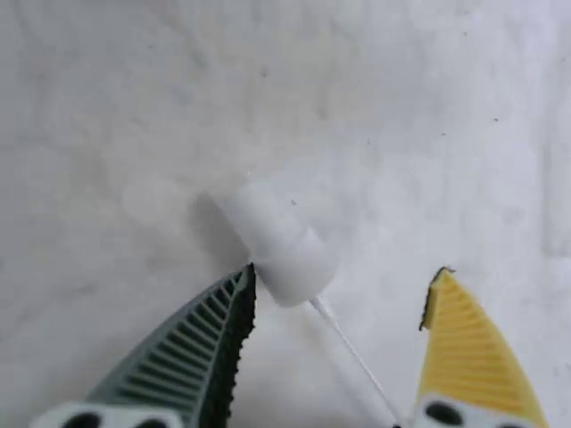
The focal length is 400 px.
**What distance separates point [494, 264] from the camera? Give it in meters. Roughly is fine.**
About 0.22m from the camera.

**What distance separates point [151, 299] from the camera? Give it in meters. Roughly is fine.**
About 0.14m from the camera.

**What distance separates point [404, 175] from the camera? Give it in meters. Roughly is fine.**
About 0.19m from the camera.

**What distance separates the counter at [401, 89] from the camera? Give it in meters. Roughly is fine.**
About 0.18m from the camera.

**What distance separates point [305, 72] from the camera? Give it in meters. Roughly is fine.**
About 0.16m from the camera.

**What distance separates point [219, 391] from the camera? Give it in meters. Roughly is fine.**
About 0.09m from the camera.

